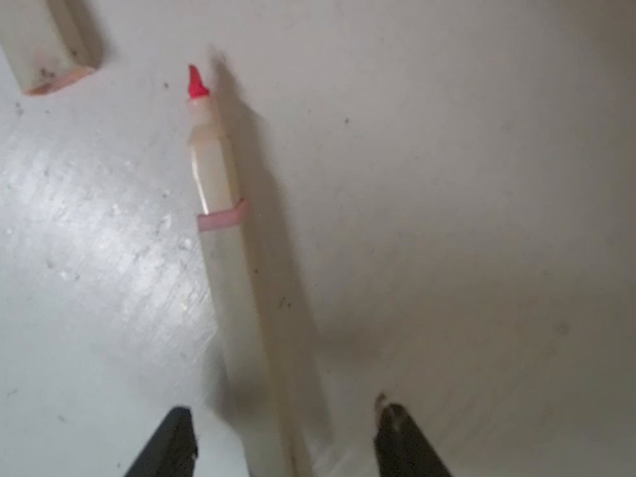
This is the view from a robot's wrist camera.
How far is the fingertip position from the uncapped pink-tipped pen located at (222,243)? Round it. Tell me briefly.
Approximately 0.04 meters.

